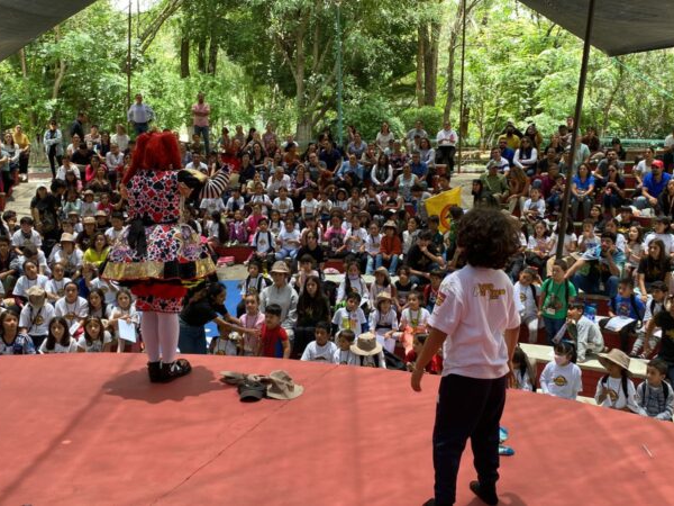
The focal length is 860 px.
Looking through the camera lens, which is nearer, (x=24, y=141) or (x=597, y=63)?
(x=24, y=141)

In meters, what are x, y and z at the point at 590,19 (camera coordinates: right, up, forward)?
(1.29, 1.19, 4.40)

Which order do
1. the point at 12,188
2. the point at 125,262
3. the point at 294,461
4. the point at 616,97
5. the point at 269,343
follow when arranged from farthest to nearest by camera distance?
the point at 616,97 > the point at 12,188 > the point at 269,343 > the point at 125,262 > the point at 294,461

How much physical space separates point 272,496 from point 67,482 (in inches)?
31.3

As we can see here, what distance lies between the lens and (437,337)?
9.83 feet

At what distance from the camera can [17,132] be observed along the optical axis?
14726 mm

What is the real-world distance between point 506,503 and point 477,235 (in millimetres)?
1008

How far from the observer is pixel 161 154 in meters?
4.30

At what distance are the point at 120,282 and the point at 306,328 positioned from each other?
3.55 meters

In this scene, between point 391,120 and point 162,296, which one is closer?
point 162,296

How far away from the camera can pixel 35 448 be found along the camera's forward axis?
358 cm

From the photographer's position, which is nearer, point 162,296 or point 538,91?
point 162,296

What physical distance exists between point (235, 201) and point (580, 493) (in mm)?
9952

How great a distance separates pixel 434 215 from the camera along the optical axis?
11191 mm

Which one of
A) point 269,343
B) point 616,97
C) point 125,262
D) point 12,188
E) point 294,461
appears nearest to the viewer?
point 294,461

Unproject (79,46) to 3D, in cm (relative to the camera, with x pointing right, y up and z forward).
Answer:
(-595, 476, 1970)

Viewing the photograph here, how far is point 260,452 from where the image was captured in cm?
356

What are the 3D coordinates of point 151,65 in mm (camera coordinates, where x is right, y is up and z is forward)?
(-4812, 4841, 22120)

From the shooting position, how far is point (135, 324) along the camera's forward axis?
7.50 meters

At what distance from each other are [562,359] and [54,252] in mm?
5916

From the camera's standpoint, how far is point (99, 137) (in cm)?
1482

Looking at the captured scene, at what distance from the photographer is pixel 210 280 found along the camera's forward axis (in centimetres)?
640

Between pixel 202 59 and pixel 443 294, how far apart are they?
22387 mm
